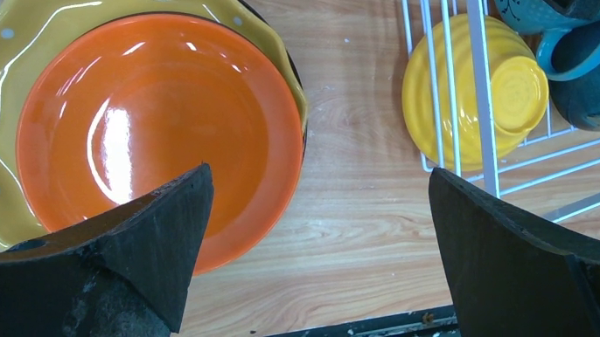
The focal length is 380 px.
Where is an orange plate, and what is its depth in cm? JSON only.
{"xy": [161, 96], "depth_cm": 22.0}
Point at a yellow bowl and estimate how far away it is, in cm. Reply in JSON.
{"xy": [519, 87], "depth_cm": 26.1}
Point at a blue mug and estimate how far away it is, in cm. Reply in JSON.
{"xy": [529, 16], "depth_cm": 28.7}
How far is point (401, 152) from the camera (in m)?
0.323
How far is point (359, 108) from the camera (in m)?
0.306
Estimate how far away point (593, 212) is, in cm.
40.7
